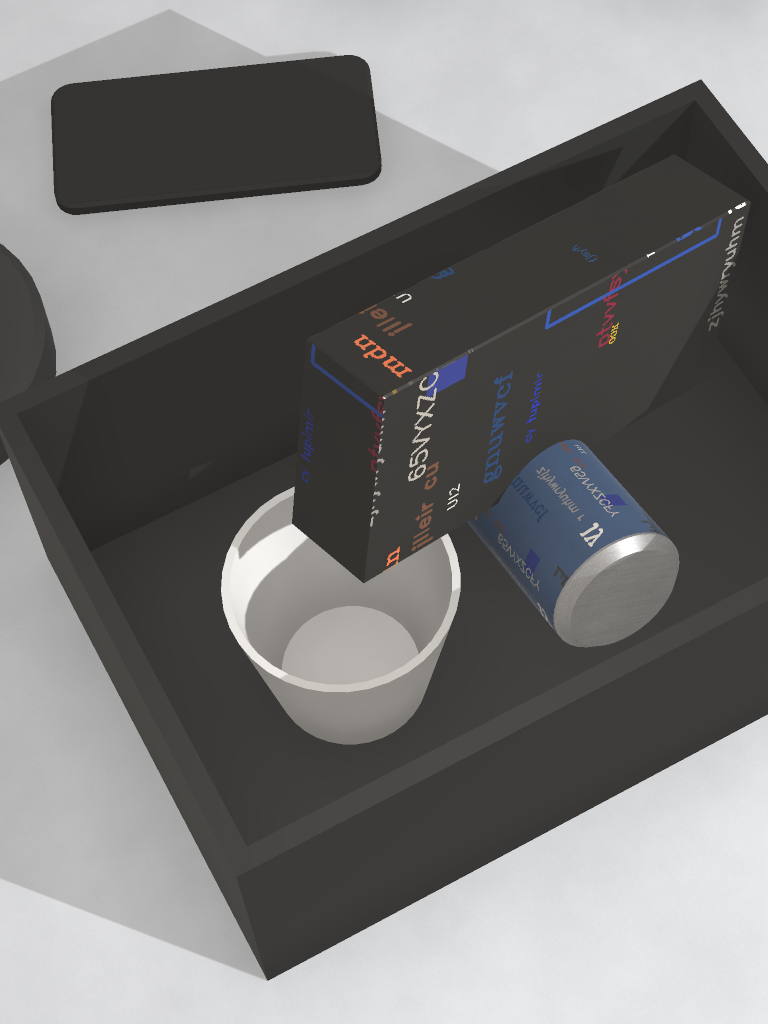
| estimated depth of the box near (510, 362) | 73.1cm |
| sensor-to-phone near (214, 135) distance | 96.0cm |
| the surface at (734, 895) camera range | 79.4cm |
| farther from camera (the surface at (206, 301) vs the surface at (763, 201)) | the surface at (206, 301) |
| range to the cup near (337, 626) | 84.4cm |
| depth of the surface at (295, 259) | 93.6cm |
| range delta the surface at (385, 74) minus the surface at (80, 703) | 14.3cm |
